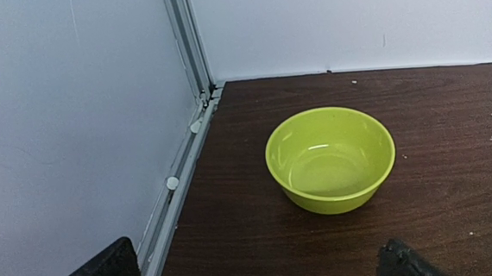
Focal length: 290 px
Input: what's the side-to-side gap from the fingers to the green bowl at pixel column 331, row 155
A rough figure will do.
Output: Right 7 cm
Input: If the gripper moves 8 cm in the direction it points, is it still short of the green bowl at pixel column 331, row 155, or not?
Output: Yes
